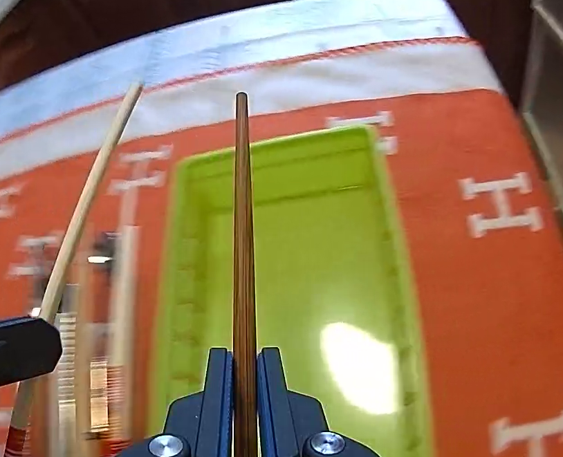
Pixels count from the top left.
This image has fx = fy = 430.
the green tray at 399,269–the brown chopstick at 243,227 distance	7.9cm.
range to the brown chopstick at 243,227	14.5cm.
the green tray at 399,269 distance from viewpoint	18.5cm.
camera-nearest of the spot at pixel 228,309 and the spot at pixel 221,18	The spot at pixel 228,309.
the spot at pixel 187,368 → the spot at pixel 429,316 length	12.9cm.
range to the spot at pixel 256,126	32.6cm.
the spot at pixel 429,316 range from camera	21.5cm.
